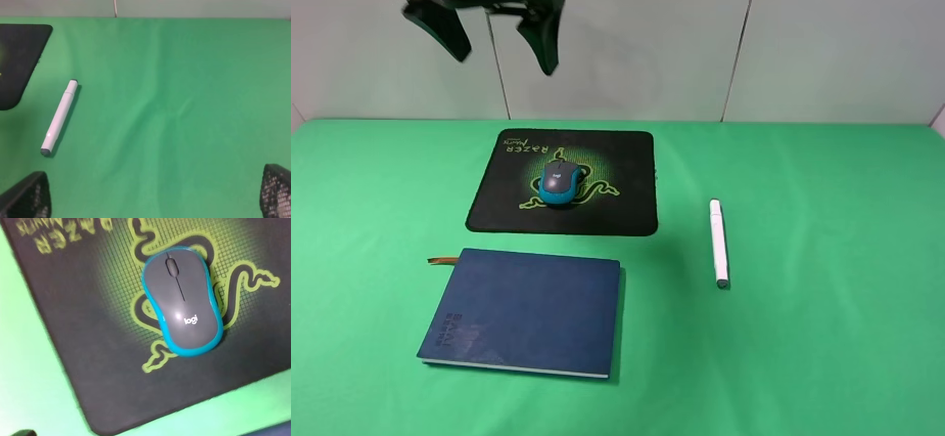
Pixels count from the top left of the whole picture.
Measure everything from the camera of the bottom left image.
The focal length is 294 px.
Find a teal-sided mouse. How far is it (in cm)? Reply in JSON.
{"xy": [183, 301], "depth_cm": 23.7}
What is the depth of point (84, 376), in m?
0.281
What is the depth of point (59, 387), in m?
0.282
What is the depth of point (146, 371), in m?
0.279
